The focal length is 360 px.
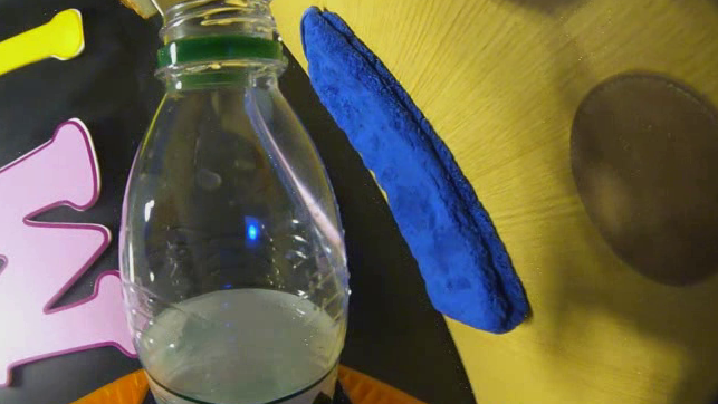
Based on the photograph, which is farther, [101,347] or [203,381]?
[101,347]

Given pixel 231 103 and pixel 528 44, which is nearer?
pixel 231 103

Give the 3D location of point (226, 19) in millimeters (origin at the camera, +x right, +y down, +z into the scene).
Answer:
(-28, -50, 72)

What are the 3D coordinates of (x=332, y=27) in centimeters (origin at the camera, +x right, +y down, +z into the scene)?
(-1.2, -16.5, 27.2)

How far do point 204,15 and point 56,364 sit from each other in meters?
0.49

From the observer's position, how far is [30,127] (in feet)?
1.21

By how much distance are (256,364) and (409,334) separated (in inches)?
16.09

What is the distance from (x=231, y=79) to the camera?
0.07m

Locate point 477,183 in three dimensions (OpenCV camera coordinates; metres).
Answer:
(0.074, -0.012, 0.214)

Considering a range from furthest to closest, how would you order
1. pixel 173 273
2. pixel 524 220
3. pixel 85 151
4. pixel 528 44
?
1. pixel 85 151
2. pixel 524 220
3. pixel 528 44
4. pixel 173 273

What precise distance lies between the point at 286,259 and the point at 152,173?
3.7 centimetres

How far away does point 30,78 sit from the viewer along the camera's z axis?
387mm

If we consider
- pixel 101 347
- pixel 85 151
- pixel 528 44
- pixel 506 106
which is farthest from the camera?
pixel 85 151

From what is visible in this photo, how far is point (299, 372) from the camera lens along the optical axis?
0.08 metres

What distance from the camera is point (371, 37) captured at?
0.789ft

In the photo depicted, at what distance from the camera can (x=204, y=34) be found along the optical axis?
0.07 meters

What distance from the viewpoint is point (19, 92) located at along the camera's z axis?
37.6 centimetres

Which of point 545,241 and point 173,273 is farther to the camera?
point 545,241

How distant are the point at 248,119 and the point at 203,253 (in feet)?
0.12

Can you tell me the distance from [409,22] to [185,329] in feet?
0.65

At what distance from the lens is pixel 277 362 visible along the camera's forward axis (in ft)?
0.26

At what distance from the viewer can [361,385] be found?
116mm

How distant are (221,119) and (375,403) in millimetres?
108
